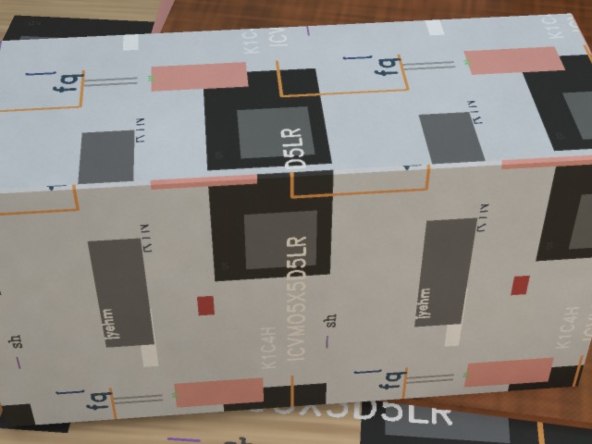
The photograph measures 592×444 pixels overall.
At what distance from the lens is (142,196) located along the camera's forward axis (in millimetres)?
265

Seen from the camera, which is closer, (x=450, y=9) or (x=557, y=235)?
(x=557, y=235)

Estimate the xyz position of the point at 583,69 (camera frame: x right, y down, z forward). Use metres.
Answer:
(0.077, -0.041, 0.296)

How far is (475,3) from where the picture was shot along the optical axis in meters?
0.490

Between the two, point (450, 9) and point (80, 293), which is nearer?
point (80, 293)

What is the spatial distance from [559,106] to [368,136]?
0.168 ft

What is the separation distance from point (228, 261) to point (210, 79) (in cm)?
4.9

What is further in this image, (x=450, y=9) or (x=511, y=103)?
(x=450, y=9)

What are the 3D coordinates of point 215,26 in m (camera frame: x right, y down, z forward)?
(-0.035, -0.084, 0.476)

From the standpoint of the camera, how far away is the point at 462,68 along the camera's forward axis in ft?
0.973

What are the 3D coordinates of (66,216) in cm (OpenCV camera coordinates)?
(-5.6, -0.1, 26.8)

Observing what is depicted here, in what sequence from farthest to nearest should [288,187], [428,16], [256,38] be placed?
1. [428,16]
2. [256,38]
3. [288,187]

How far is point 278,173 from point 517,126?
6.3cm

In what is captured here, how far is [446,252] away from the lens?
0.945ft

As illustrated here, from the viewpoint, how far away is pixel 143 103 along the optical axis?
0.285 metres

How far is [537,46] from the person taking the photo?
0.998 feet

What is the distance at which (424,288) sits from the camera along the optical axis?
29.7 centimetres

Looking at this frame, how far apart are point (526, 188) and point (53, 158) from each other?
0.117 metres

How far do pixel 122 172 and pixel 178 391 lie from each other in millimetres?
81

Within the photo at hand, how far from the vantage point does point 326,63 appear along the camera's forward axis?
298 mm

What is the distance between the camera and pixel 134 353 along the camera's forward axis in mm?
305

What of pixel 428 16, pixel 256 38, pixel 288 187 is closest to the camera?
pixel 288 187
